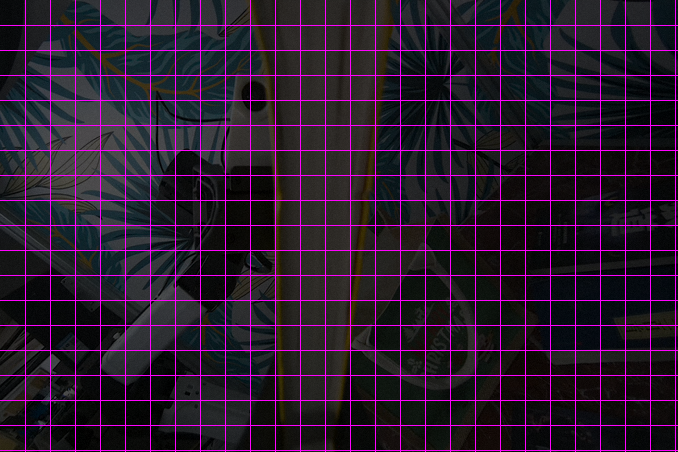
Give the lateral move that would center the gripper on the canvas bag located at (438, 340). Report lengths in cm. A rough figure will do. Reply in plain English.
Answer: 18 centimetres right to line up with the canvas bag located at (438, 340).
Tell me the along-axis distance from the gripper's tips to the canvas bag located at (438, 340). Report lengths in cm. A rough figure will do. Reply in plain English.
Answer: Roughly 20 centimetres.
